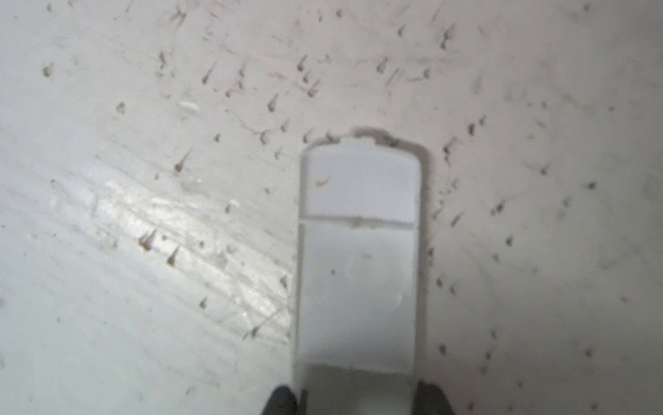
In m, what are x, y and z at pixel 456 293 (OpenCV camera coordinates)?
(0.025, 0.015, 0.099)

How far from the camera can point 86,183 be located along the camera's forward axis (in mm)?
109

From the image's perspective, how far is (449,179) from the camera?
96 millimetres

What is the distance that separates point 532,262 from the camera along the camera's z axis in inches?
3.77

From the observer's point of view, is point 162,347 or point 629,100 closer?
point 629,100

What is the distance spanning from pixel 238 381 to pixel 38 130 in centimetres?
6.7

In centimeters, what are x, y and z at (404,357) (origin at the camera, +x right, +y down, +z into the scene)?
(1.5, 2.7, 10.3)

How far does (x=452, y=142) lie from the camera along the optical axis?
0.10 metres

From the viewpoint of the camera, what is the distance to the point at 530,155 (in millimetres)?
93

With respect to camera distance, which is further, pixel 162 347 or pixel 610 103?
pixel 162 347

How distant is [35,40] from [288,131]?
60 millimetres

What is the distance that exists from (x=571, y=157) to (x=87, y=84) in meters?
0.10

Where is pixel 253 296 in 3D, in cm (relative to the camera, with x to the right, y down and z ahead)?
(-1.6, 1.7, 10.7)

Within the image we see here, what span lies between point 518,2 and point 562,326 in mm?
60

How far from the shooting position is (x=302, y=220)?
103 millimetres

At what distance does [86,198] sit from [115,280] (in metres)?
0.02

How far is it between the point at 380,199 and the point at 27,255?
0.260ft

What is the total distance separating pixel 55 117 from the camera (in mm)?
108

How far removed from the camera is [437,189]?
3.82 inches

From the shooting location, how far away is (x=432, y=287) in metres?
0.10
